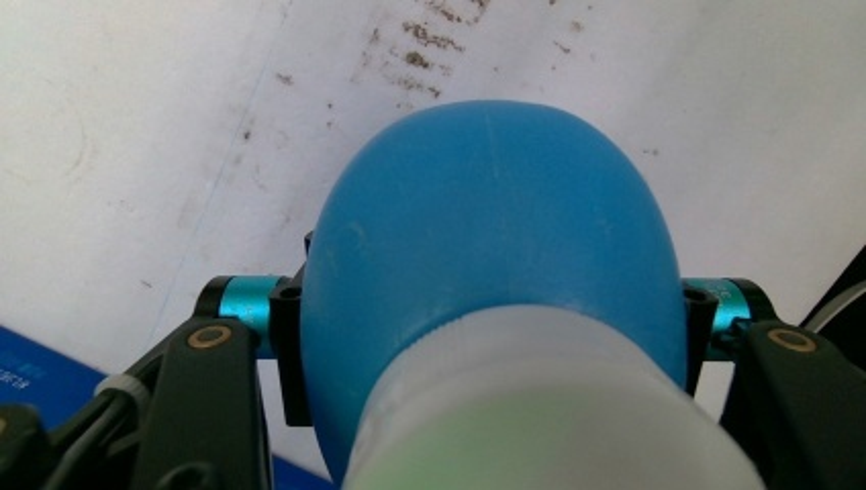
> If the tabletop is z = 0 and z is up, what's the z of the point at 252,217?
roughly 0.0 cm
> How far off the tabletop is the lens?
roughly 21.2 cm
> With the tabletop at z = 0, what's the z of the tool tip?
roughly 10.5 cm
